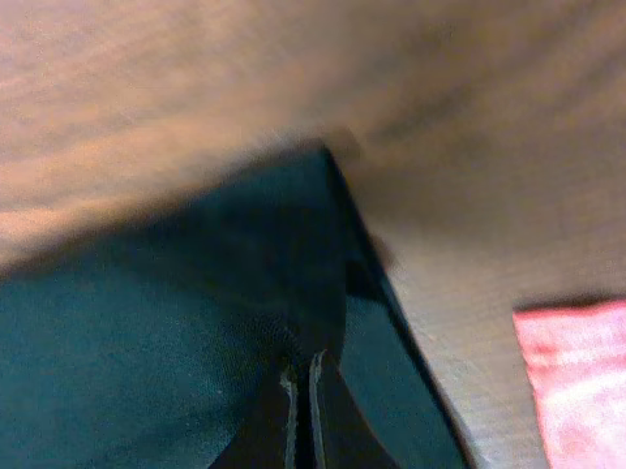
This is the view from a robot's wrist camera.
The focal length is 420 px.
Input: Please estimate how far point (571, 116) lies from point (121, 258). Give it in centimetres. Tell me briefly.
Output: The vector from point (571, 116) to point (121, 258) has a length of 19.4 centimetres.
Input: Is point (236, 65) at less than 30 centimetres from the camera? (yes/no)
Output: Yes.
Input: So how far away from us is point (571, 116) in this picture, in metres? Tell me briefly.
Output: Along the camera's viewing axis, point (571, 116) is 0.158 metres out.
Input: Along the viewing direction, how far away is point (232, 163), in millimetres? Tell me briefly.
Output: Looking through the camera, point (232, 163) is about 180 millimetres away.
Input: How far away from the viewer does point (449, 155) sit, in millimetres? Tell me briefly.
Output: From where the picture was taken, point (449, 155) is about 166 millimetres away.
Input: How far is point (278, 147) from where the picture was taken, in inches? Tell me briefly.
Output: Point (278, 147) is at a depth of 7.0 inches.
